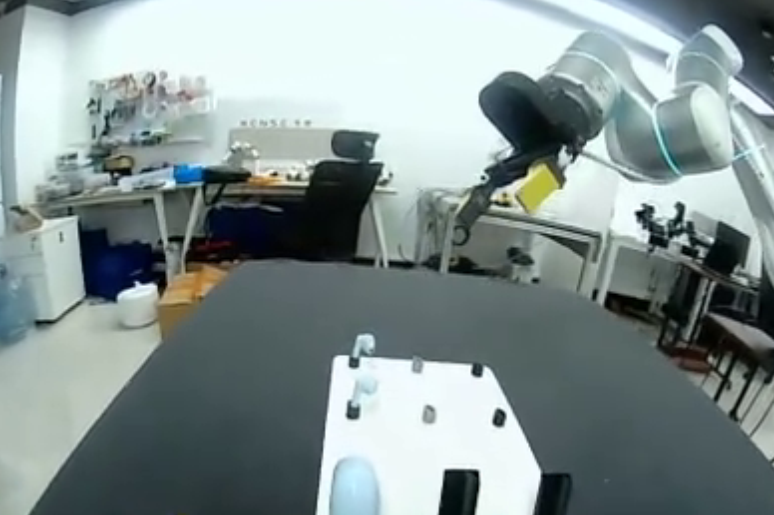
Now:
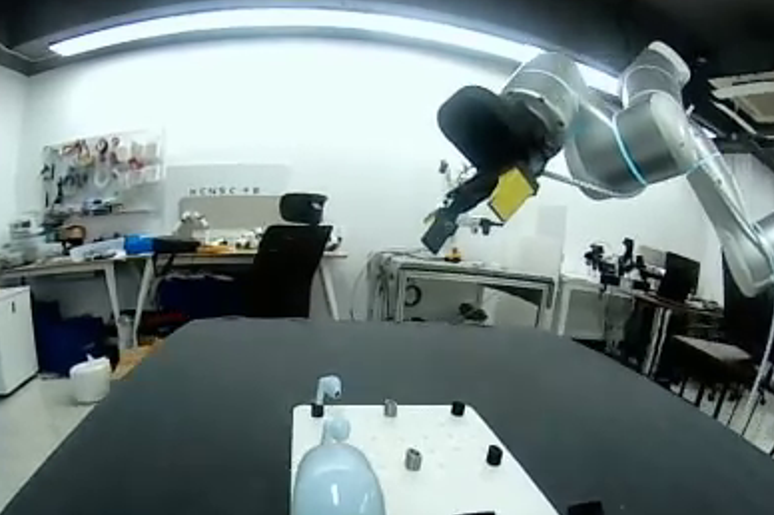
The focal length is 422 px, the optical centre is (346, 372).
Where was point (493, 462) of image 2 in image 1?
[497, 423]
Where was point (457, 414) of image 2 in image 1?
[476, 374]
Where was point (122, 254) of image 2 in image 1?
[172, 184]
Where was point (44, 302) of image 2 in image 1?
[92, 230]
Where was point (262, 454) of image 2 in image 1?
[304, 398]
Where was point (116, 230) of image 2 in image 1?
[165, 160]
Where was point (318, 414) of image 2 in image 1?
[354, 365]
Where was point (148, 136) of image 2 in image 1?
[196, 72]
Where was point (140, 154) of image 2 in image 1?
[189, 87]
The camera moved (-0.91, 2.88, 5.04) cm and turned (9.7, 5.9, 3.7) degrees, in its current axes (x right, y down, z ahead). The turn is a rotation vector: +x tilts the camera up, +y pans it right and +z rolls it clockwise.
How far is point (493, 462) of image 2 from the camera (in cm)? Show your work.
Match in image 1: (497, 423)
Lens distortion: too large to triangulate
Depth by eye ≈ 27.5 cm
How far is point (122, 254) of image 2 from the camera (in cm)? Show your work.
Match in image 1: (172, 184)
Lens distortion: too large to triangulate
Depth by eye ≈ 237.0 cm
